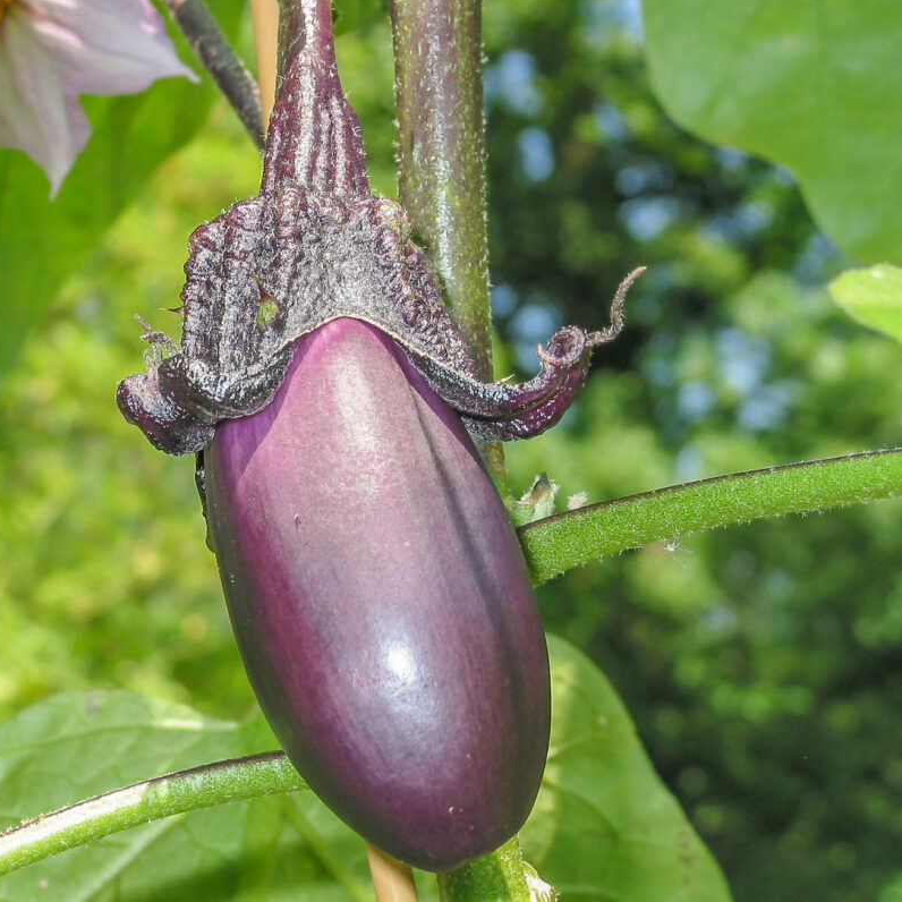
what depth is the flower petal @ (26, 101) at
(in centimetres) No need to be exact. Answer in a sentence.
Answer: From where the picture was taken, the flower petal @ (26, 101) is about 34 cm away.
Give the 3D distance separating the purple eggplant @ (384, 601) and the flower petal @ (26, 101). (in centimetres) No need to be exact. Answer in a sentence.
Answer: From the purple eggplant @ (384, 601) to the flower petal @ (26, 101) it is 14 cm.
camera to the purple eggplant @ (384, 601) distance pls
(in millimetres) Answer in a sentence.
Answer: In camera coordinates, the purple eggplant @ (384, 601) has a depth of 242 mm.
